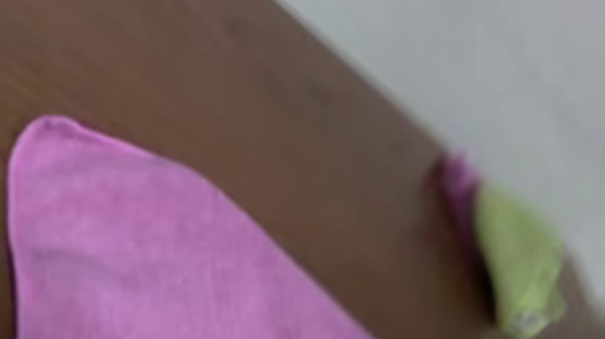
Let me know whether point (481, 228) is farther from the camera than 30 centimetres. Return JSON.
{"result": true}
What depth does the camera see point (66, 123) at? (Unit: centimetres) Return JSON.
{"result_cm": 31}
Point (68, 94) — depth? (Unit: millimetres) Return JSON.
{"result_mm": 334}
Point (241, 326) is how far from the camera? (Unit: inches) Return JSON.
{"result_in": 13}
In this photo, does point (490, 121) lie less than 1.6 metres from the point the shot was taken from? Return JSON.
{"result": true}
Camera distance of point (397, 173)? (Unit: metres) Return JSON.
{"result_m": 0.63}
